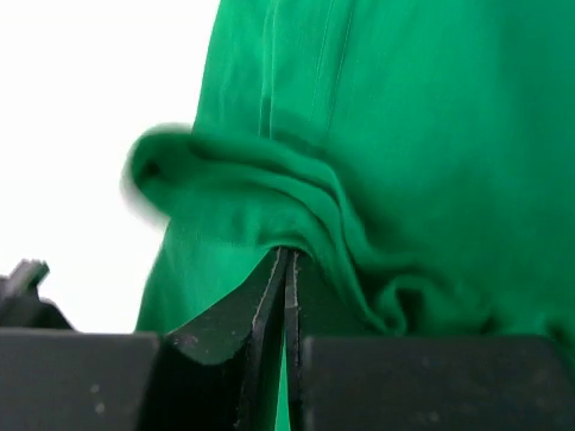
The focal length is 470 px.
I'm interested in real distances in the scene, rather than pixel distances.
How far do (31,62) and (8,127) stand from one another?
0.374 feet

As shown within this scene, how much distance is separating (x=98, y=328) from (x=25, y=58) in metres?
0.231

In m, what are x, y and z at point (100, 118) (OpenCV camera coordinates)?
(-0.113, -0.059, 0.284)

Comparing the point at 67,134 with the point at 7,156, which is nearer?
the point at 67,134

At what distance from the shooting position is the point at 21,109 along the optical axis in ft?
1.367

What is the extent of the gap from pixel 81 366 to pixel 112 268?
0.931ft

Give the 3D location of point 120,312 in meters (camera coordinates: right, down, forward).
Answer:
(-0.105, 0.061, 0.298)

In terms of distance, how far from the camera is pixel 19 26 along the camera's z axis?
0.391 m

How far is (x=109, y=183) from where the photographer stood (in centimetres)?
28.4

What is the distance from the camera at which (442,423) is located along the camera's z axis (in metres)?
0.031

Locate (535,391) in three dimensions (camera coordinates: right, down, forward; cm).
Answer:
(1.8, 1.2, 3.2)

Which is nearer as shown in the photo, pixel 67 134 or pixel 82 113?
pixel 82 113

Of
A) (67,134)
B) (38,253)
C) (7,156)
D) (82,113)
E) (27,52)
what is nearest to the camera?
(82,113)

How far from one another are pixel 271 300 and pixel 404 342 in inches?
2.57

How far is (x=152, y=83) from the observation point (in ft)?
0.755

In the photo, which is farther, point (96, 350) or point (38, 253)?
point (38, 253)

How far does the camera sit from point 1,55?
17.60 inches

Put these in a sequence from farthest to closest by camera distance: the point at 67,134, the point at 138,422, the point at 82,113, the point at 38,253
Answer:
1. the point at 38,253
2. the point at 67,134
3. the point at 82,113
4. the point at 138,422

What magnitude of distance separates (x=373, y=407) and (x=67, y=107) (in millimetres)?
345

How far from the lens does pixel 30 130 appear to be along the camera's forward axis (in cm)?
40.5

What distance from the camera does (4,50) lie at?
0.437 meters

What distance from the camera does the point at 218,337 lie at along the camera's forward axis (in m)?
0.078
